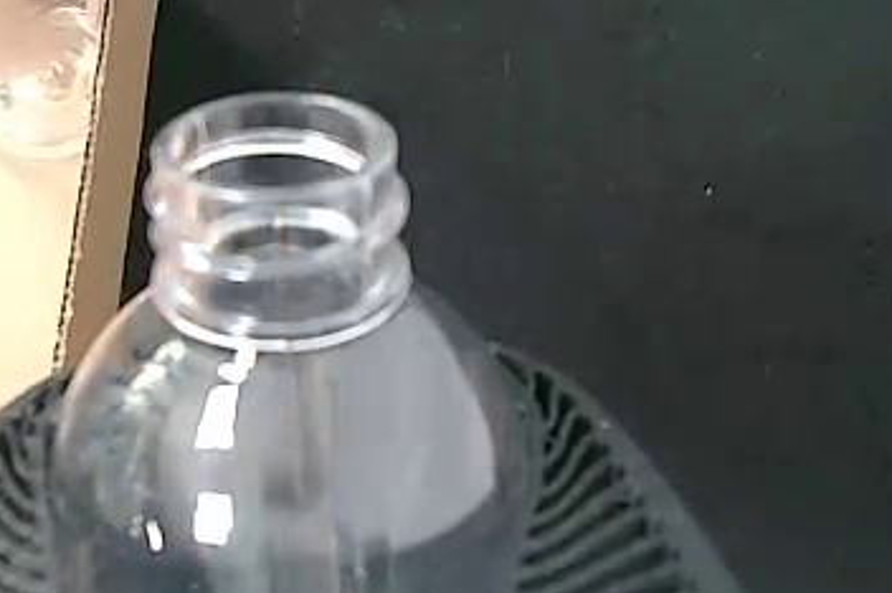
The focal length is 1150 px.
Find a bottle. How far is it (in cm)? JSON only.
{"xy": [290, 485], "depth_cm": 10.0}
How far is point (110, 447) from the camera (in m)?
0.106
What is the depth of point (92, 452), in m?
0.107
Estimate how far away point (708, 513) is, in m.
0.234
